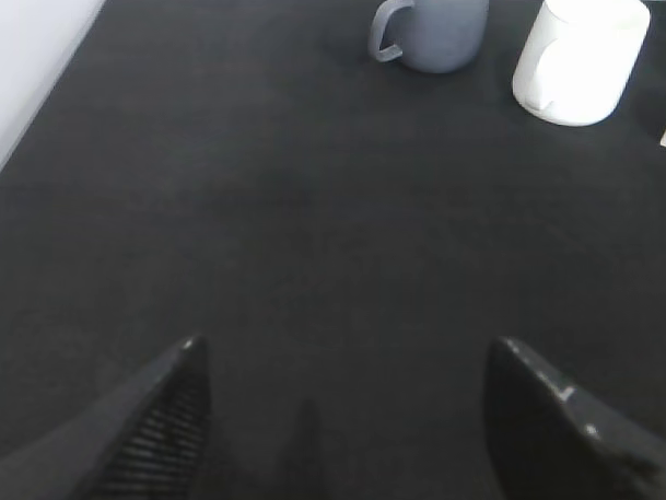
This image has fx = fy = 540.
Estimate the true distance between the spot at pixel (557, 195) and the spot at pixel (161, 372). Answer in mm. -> 372 mm or so.
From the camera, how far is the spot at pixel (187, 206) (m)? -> The spot at pixel (187, 206) sits about 0.388 m away.
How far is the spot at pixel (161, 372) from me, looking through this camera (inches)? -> I'd estimate 3.6 in.
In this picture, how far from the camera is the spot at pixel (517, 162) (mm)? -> It's about 424 mm away.
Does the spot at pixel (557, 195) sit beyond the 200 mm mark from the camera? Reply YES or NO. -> YES
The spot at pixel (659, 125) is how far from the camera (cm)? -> Roughly 45.6 cm.
